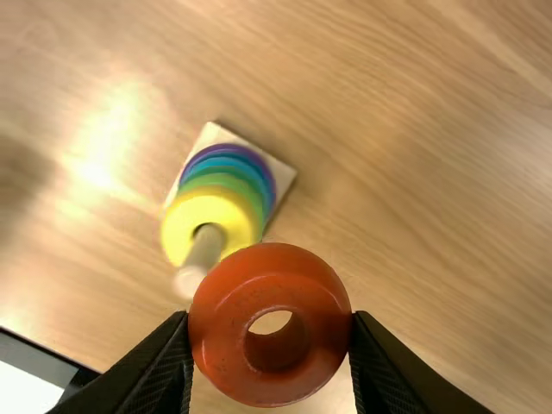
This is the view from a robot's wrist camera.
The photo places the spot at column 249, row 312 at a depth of 8.2 centimetres.
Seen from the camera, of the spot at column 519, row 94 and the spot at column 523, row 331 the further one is the spot at column 523, row 331.
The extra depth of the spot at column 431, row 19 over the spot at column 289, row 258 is 18.8 centimetres.
